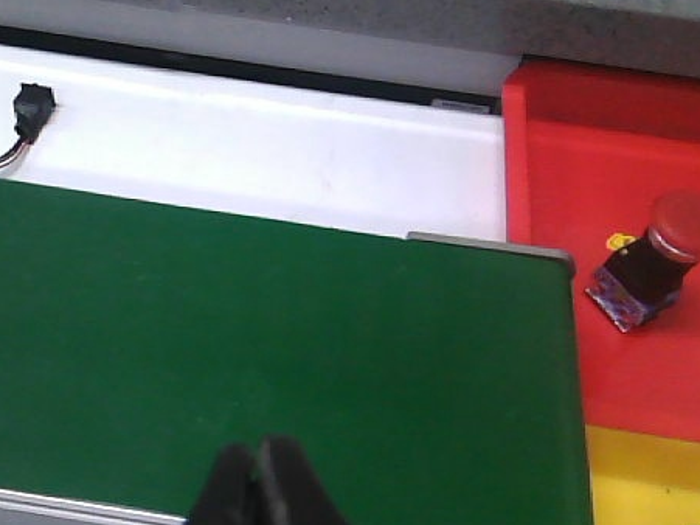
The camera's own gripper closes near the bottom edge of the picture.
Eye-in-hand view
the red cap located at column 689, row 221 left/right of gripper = right
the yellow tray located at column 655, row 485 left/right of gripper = right
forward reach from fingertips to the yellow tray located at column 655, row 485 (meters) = 0.210
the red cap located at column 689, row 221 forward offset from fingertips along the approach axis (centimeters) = 24.7
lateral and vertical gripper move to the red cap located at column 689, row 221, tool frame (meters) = right by 0.204 / down by 0.023
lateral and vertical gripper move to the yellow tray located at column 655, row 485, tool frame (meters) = right by 0.191 / down by 0.143
